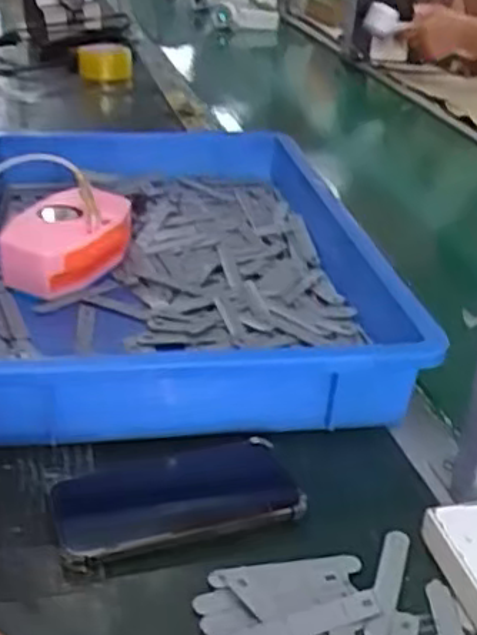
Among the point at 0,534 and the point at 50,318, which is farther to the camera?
the point at 50,318

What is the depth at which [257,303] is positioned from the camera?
777 millimetres

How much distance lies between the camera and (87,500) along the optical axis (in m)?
0.605

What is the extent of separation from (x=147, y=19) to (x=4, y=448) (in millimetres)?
2381

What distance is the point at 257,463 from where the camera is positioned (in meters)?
0.616

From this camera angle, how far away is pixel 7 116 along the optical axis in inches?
57.01

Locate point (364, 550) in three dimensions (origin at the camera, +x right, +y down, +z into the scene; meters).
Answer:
(0.080, 0.148, 0.517)

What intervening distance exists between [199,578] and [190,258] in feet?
1.405

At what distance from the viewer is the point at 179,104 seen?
147.5 centimetres

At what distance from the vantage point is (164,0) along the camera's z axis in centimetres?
269.0

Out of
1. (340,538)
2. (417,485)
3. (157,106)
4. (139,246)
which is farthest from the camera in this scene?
(157,106)

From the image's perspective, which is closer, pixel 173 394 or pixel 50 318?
pixel 173 394

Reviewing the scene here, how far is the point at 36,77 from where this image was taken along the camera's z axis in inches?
60.24

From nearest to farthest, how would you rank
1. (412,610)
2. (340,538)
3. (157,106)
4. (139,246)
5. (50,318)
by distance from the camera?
1. (412,610)
2. (340,538)
3. (50,318)
4. (139,246)
5. (157,106)

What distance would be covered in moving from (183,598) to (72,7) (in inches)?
62.98

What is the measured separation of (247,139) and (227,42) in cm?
125.1

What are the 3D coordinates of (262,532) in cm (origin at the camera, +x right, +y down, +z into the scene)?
(1.5, 14.0, 53.0)

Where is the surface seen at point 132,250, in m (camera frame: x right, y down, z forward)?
(-0.112, -0.070, 0.884)

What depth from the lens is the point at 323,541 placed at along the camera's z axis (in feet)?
1.717

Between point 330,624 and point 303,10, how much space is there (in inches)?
77.16

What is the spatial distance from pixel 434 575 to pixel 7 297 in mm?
471

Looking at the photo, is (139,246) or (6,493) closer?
(6,493)

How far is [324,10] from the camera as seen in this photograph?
7.118 feet
